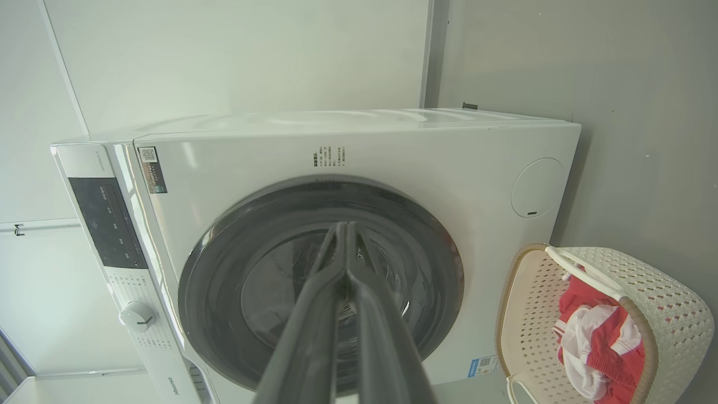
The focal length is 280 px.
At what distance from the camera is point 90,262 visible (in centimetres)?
119.3

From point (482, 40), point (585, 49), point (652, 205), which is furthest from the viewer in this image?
point (482, 40)

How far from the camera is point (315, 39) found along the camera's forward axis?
33.18 inches

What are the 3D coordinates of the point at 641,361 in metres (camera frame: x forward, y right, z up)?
(0.333, 0.360, -0.173)

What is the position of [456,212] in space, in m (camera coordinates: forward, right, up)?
(0.459, 0.162, 0.022)

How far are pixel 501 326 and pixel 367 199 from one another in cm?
35.9

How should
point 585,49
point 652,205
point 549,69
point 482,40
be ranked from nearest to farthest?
point 652,205 → point 585,49 → point 549,69 → point 482,40

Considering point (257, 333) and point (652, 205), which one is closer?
point (652, 205)

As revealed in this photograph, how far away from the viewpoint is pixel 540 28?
52.0 cm

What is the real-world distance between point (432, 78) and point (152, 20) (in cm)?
88.3

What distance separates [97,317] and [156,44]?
1323mm

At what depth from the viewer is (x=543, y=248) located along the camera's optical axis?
0.383 m

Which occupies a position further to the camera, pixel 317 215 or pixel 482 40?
pixel 482 40

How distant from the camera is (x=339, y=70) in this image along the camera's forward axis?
0.891 metres

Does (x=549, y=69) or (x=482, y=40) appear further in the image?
(x=482, y=40)

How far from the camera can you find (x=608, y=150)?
41.5 centimetres

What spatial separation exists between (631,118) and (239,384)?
773 mm

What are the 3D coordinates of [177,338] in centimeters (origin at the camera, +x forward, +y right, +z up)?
(51.2, -34.1, -21.0)

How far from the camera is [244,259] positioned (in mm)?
436

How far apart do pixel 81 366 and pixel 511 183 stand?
7.189 feet

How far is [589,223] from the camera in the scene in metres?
0.456

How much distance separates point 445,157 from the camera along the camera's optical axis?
0.420m

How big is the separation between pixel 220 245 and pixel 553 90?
638 millimetres
